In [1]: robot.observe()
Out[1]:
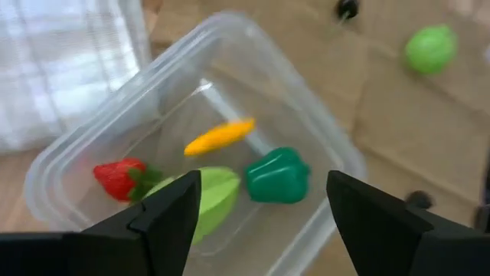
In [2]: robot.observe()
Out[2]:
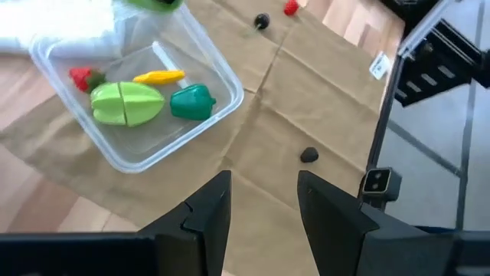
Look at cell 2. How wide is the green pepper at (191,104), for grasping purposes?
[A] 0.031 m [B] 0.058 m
[B] 0.058 m

